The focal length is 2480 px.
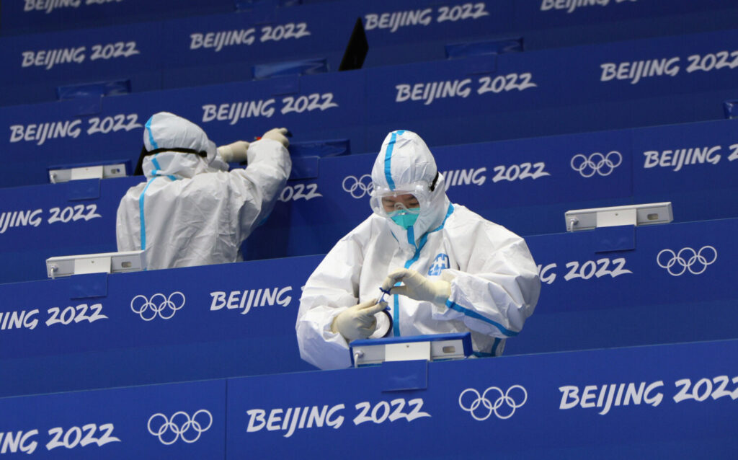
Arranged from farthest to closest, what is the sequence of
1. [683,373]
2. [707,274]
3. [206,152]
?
[206,152] > [707,274] > [683,373]

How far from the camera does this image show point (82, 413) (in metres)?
7.58

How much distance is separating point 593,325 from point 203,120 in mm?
4066

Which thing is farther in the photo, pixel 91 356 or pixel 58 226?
pixel 58 226

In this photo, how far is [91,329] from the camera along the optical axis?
32.5 feet

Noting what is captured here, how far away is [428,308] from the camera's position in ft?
26.3

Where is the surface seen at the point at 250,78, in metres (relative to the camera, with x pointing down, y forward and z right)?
(-0.88, 14.51, -0.69)

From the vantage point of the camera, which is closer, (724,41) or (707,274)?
(707,274)

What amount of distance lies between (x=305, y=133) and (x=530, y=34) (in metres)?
1.71

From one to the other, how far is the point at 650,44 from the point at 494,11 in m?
2.05

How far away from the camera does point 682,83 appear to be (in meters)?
12.0

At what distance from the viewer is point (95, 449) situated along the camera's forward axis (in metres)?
7.50

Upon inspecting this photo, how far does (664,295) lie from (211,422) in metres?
2.55

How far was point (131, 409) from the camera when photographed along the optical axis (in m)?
7.50

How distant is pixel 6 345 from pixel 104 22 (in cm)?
679

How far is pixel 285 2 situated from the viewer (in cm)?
1528

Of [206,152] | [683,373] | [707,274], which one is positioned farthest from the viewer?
[206,152]

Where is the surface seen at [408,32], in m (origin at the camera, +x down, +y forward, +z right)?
(-1.14, 14.32, 0.23)

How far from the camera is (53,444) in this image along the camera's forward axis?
758 cm

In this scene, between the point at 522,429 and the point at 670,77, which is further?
the point at 670,77

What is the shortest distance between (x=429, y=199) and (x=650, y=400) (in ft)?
5.81

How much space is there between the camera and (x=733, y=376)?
6.64 metres

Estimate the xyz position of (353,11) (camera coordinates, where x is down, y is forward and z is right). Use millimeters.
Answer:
(-1282, 14562, -91)
